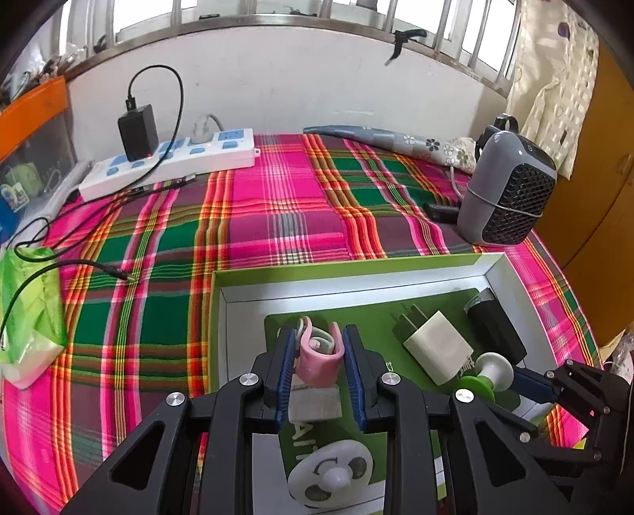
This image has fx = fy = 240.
Question: Between the surface at 485,95 and the surface at 381,368, which is at greater depth?
Answer: the surface at 485,95

Question: How far from the camera would you say the surface at 410,388 is? Measure in m.
Answer: 0.071 m

Question: I want to know how far the surface at 203,349 is from the camera. Measure in m.
Answer: 0.135 m

Question: Is the surface at 286,266 more remote from the camera than the surface at 224,126? Write 1 for yes and 0 for no.
Answer: 0

Question: Give the depth of the surface at 201,389 relative to the camera. Measure in m.
Answer: 0.120 m

Question: Estimate how far the surface at 224,126 lies from the surface at 410,388 in the physical scene. Measure in m.
Answer: 0.506 m

